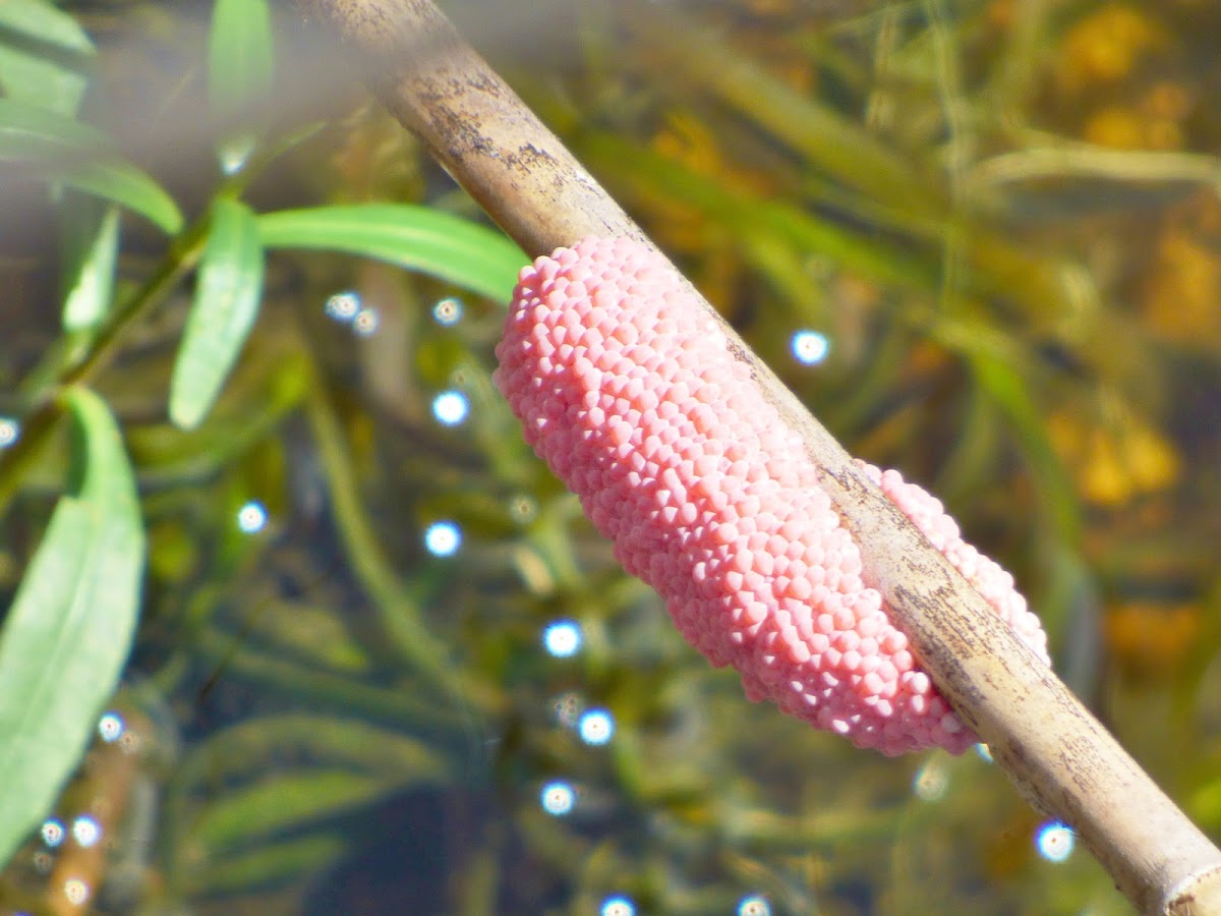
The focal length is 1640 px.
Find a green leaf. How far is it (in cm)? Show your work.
Location: (405, 240)
Endpoints: (262, 216), (525, 263)
Span in the image = √((525 − 262)² + (263 − 216)²) = 267 px
Physical span ≈ 2.3 cm
Depth = focal length × physical span ÷ span in the image = 1640 × 2.3 ÷ 267 = 14.1 cm
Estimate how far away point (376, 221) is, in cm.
14.2
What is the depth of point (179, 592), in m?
0.183
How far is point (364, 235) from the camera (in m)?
0.140
